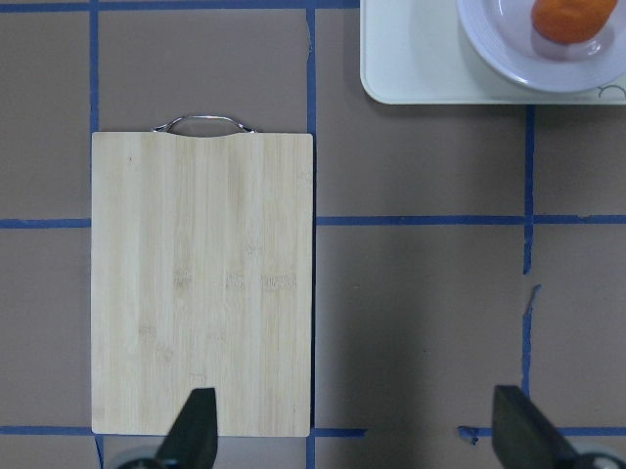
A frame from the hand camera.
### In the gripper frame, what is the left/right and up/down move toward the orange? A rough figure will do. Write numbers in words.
Right two hundred twenty-nine millimetres, up two hundred thirty-two millimetres

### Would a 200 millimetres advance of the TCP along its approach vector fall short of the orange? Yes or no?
Yes

